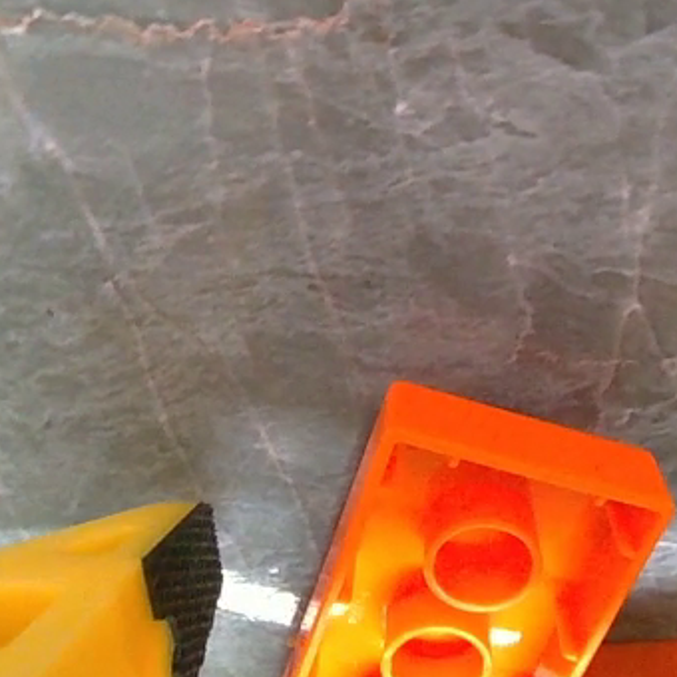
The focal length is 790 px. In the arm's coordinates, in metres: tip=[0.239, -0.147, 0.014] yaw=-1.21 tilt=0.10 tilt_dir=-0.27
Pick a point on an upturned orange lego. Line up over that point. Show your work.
Upturned orange lego: pixel (480, 558)
Where the gripper would land: (460, 540)
Gap right in the picture ~ 0.002 m
Gap up in the picture ~ 0.002 m
Picture right, in the arm's axes = (cos(yaw), sin(yaw)) = (cos(-1.21), sin(-1.21)) = (0.353, -0.936)
Picture up, in the arm's axes = (-sin(yaw), cos(yaw)) = (0.936, 0.353)
Move = gap right * picture right + gap up * picture up = 0.002 * (0.353, -0.936) + 0.002 * (0.936, 0.353) = (0.003, -0.001) m
New position = tip + move = (0.239, -0.147) + (0.003, -0.001) = (0.242, -0.148) m
Length of the move = sqrt(0.003**2 + (-0.001)**2) = 0.003 m
Lined up before moving (within 0.02 m)? 0.003 < 0.02, so yes
